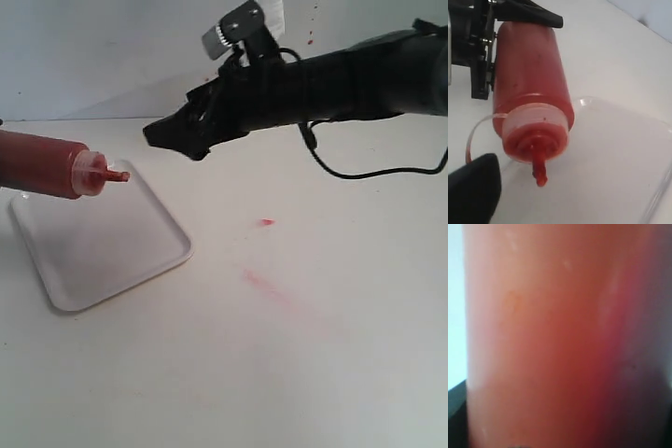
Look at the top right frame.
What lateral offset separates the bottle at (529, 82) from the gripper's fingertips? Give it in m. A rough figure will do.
0.05 m to the left
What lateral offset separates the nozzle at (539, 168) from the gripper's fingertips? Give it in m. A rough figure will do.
0.04 m to the left
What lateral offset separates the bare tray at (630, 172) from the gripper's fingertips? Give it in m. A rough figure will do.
0.04 m to the right
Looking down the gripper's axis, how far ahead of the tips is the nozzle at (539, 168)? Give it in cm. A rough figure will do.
5 cm
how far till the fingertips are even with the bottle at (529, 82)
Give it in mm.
96 mm
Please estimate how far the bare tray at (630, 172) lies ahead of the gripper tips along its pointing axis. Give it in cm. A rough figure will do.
19 cm
